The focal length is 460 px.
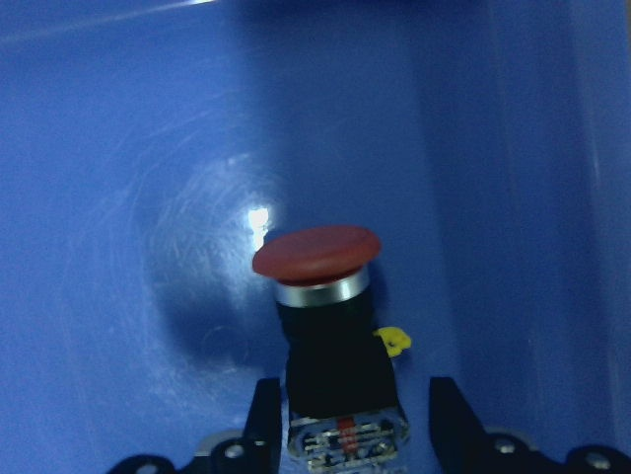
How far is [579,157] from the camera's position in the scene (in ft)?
0.432

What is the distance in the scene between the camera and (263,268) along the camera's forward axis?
13.1 cm

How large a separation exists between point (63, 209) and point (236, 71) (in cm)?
7.2

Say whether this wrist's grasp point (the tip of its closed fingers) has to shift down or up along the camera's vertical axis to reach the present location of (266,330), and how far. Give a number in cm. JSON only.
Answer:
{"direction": "up", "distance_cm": 2.5}

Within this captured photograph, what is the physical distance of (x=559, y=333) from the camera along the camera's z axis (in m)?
0.154

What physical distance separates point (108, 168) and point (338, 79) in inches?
3.14

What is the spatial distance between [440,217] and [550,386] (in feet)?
0.236

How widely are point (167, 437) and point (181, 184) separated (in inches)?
3.58

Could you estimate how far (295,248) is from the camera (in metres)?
0.133

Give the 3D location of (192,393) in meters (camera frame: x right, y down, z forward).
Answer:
(-0.044, 0.055, 0.162)

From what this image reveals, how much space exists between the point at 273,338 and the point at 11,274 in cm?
9.0

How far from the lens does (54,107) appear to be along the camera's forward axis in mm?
144

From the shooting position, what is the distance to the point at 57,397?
160 mm

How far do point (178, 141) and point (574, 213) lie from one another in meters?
0.125

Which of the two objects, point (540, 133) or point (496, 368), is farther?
point (496, 368)

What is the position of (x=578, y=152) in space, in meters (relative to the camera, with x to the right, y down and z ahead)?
(0.075, -0.025, 0.132)

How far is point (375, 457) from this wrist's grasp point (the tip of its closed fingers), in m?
0.022

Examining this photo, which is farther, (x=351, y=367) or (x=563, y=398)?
(x=563, y=398)

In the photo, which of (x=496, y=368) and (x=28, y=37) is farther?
(x=496, y=368)

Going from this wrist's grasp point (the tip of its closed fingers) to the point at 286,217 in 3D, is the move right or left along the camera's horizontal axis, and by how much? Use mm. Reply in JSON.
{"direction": "left", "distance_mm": 23}

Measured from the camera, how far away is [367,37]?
14.5 cm

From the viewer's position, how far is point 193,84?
0.145m

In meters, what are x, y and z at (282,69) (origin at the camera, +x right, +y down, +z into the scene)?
(-0.011, -0.054, 0.146)

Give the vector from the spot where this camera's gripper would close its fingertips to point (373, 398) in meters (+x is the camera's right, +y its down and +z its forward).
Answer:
(0.004, -0.010, -0.024)

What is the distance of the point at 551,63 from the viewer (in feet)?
0.439
